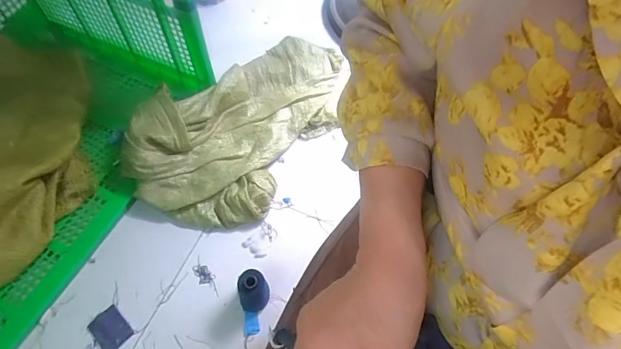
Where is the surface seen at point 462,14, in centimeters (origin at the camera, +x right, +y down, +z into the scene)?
(7.0, -7.4, 18.1)

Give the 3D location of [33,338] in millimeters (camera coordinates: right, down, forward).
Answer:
(-534, 317, 758)

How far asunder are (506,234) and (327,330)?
12.0cm

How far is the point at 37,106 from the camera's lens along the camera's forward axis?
0.908 meters

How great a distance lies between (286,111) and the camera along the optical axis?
3.304ft

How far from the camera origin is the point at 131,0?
87.7cm

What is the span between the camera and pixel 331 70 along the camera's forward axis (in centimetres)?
109.8

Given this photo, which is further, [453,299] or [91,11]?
[91,11]

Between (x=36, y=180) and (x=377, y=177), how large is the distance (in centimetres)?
77.6

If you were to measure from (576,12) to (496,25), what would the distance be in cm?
3.2

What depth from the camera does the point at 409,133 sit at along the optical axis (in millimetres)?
297

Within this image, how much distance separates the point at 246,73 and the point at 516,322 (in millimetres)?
930

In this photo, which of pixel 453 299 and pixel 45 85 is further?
pixel 45 85

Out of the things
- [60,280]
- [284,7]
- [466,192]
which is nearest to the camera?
[466,192]

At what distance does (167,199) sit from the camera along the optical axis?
2.882ft

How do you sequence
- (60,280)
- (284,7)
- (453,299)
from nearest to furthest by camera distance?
1. (453,299)
2. (60,280)
3. (284,7)

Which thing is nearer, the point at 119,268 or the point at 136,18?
the point at 119,268

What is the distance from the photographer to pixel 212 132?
96.8 cm

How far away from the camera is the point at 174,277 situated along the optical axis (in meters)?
0.825

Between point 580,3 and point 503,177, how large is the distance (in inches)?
3.16

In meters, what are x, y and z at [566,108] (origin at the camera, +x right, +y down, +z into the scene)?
(0.117, -0.030, 0.179)

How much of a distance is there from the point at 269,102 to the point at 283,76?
3.75 inches

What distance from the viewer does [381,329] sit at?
24.3 cm
